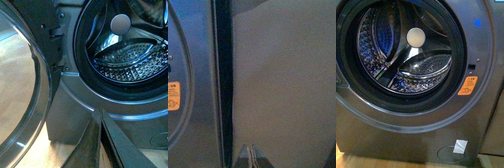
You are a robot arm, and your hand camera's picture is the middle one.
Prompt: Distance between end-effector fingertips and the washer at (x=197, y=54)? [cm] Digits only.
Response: 24.9

